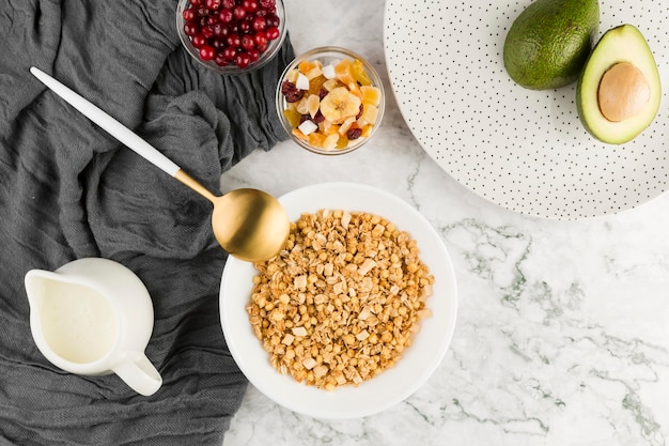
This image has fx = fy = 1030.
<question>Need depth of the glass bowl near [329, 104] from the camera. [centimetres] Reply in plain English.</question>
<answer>73 cm.</answer>
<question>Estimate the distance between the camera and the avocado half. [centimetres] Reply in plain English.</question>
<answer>Maybe 68 cm.</answer>
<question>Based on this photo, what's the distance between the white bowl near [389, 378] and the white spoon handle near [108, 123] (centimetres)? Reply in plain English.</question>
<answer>Around 28 cm, point to point.</answer>
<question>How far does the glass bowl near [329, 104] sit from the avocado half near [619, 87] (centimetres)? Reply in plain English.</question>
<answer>That's roughly 20 cm.</answer>
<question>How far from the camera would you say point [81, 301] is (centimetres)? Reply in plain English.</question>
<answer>I'd say 72 cm.</answer>
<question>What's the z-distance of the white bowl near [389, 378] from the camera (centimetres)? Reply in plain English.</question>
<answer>Looks like 76 cm.</answer>
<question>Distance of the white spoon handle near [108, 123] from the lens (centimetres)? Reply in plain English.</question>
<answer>The camera is 74 cm from the white spoon handle near [108, 123].</answer>
